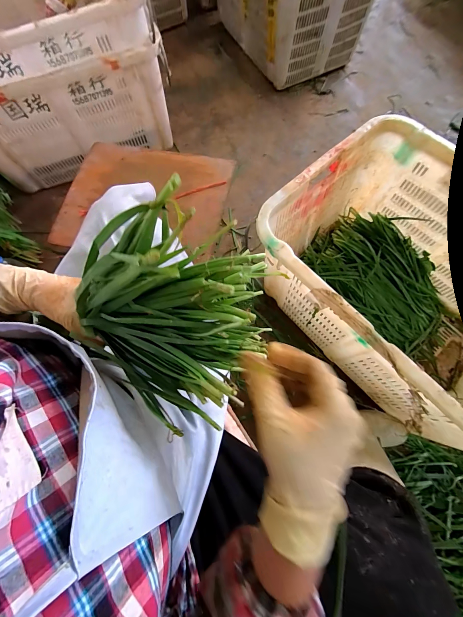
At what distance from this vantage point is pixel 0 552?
0.15 m

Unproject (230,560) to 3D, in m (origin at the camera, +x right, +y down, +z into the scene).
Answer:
(-0.001, 0.212, 0.225)

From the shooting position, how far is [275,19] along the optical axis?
0.88 m

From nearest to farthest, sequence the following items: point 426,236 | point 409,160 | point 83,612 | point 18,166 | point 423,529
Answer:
point 83,612 < point 423,529 < point 409,160 < point 426,236 < point 18,166

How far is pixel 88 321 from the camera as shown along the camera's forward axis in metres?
0.29

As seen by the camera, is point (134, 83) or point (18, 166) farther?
point (18, 166)

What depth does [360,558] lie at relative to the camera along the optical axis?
297mm

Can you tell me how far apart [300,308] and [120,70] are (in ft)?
2.64

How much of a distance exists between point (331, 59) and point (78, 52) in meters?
0.91

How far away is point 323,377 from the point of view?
0.22 metres

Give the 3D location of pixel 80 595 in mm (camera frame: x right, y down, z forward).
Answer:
(-90, 170, 158)

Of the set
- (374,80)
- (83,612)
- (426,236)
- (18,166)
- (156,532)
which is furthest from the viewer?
(374,80)

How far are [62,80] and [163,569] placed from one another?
1.01m

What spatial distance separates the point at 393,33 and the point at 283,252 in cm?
133.1

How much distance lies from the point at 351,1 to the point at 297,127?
1.238 ft

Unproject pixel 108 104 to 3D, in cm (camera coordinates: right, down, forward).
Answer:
(-36.3, -60.0, 78.7)

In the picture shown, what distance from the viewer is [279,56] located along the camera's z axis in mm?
950

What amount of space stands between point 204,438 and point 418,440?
612mm

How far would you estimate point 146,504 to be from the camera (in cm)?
21.5

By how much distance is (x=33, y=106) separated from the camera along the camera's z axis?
72.8cm

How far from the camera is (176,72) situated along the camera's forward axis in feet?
3.77

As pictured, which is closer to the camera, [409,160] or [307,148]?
[409,160]

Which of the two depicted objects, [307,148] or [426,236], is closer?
[426,236]
